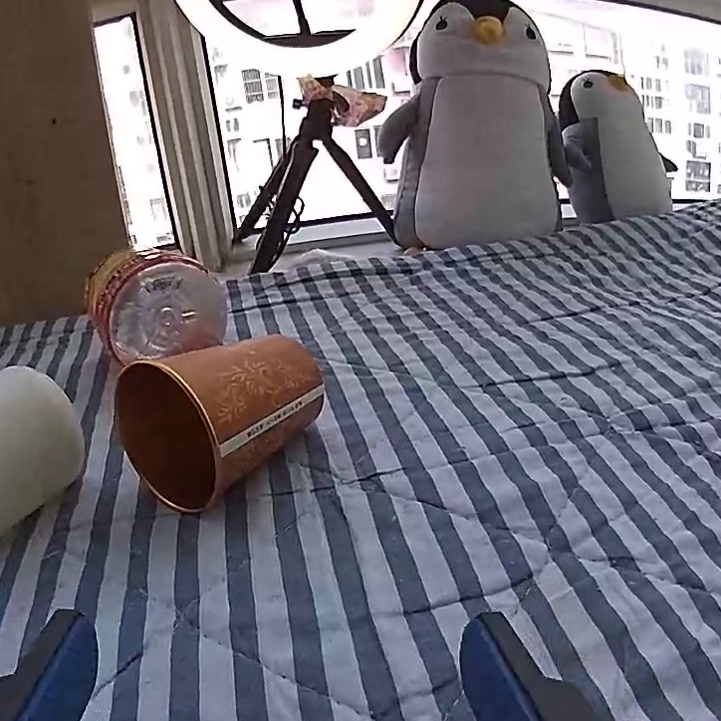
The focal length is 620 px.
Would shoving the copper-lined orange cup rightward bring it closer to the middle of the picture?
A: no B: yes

B

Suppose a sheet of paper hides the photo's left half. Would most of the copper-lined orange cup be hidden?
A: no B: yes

B

